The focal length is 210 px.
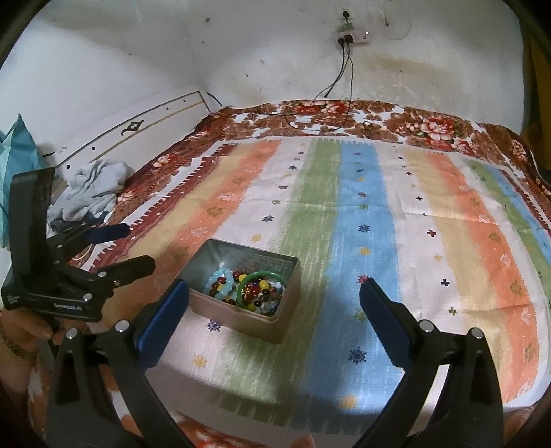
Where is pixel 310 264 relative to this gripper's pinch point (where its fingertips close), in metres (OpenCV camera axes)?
(0.055, 0.029, 0.201)

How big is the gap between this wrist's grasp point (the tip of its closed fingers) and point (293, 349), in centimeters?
15.3

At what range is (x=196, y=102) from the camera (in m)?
1.12

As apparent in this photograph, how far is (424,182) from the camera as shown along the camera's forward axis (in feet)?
1.50

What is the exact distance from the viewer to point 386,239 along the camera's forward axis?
1.112 ft

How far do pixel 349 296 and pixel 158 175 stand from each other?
0.75m

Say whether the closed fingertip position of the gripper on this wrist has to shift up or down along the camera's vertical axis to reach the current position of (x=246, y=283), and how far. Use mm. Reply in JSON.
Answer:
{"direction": "down", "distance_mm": 47}

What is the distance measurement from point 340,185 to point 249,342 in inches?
15.71

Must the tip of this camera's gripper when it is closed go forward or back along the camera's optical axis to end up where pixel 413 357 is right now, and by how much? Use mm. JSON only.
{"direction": "back", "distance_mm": 76}

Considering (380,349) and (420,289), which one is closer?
(380,349)

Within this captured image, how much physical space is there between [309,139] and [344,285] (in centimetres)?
61.5

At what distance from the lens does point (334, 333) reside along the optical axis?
0.23 metres

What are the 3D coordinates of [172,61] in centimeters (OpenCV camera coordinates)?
(-63.2, -98.8, 89.2)

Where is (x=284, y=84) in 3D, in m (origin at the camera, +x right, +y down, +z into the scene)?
(0.055, -0.790, 1.024)

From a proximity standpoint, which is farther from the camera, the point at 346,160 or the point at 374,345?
the point at 346,160

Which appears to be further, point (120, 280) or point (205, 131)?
point (205, 131)

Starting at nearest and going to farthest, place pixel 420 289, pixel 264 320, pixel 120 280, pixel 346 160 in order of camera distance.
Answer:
pixel 120 280
pixel 264 320
pixel 420 289
pixel 346 160

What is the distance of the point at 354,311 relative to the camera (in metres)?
0.25

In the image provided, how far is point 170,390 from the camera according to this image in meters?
0.19

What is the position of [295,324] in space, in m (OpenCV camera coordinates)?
(0.026, 0.132, 0.251)

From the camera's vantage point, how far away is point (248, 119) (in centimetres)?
100.2

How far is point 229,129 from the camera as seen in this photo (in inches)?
38.12

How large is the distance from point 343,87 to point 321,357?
1.17 metres

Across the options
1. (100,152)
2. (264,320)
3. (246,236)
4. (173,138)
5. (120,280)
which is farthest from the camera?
(173,138)

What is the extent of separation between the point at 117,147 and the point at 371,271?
3.447 feet

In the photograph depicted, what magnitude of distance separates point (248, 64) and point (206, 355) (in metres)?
1.36

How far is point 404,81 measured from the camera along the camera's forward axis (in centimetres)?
75.8
